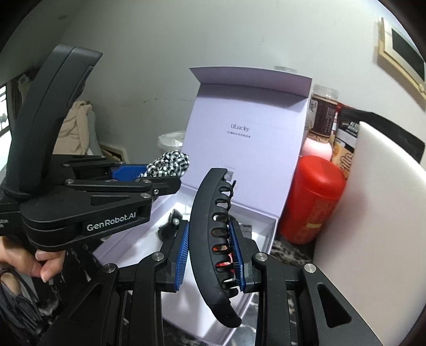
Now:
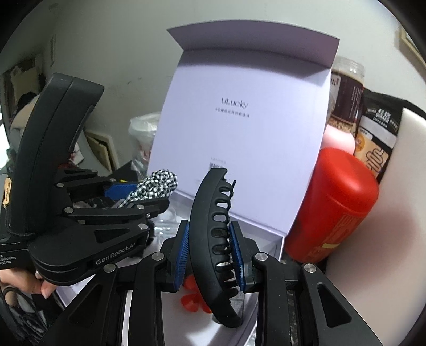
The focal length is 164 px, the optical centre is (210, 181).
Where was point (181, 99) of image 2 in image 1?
[201, 123]
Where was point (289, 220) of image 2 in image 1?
[280, 207]
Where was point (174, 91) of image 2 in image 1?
[195, 116]
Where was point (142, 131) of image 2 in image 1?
[170, 146]
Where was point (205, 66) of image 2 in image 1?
[218, 98]
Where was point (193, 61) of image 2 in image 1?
[209, 93]
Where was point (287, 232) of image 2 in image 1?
[279, 215]
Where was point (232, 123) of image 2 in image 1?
[239, 142]
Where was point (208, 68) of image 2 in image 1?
[220, 100]
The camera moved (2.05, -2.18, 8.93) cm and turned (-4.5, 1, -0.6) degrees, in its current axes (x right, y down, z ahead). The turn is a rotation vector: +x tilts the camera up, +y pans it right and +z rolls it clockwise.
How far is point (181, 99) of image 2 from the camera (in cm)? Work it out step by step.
Same point in image 1: (201, 123)
Lens distortion: too large to triangulate
Depth by eye: about 21.3 cm
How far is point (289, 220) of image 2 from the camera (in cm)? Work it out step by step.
Same point in image 1: (280, 207)
Lens distortion: too large to triangulate
Depth by eye: about 17.4 cm
